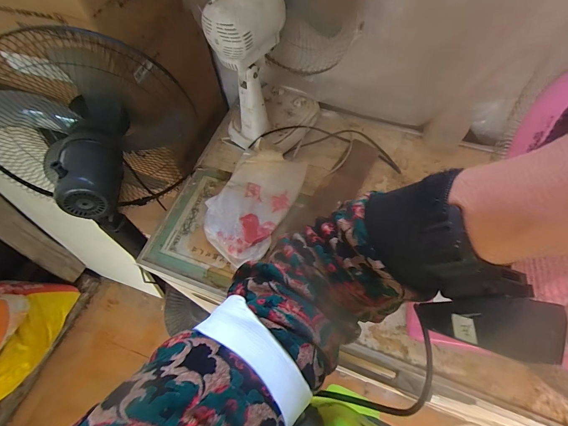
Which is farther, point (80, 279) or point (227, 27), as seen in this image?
point (80, 279)

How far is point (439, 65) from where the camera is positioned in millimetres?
640

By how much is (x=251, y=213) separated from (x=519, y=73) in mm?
562

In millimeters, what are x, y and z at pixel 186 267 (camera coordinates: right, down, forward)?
(-200, 113, 642)

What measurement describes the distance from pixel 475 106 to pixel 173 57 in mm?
661

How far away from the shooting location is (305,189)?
0.709 m

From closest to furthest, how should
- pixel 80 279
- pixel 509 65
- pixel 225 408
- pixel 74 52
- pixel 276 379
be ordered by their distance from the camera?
pixel 225 408
pixel 276 379
pixel 74 52
pixel 509 65
pixel 80 279

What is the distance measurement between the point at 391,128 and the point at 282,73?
0.329m

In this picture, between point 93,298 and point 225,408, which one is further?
point 93,298

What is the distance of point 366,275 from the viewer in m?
0.203

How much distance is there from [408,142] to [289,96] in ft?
1.061

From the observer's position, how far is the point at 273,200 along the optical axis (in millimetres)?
695

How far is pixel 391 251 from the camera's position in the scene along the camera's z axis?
19.5cm

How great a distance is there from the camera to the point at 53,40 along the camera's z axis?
20.22 inches

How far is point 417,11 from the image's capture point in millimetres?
591

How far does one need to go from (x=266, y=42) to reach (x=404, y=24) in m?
0.278

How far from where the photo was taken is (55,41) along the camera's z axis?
0.513m

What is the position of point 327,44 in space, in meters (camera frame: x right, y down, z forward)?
(0.096, -0.369, 0.683)

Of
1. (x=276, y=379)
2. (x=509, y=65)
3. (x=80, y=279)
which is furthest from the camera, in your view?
(x=80, y=279)

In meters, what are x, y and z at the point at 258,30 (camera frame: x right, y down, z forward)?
(-0.044, -0.314, 0.536)

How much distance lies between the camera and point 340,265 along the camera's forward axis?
0.692ft

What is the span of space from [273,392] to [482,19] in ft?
2.240
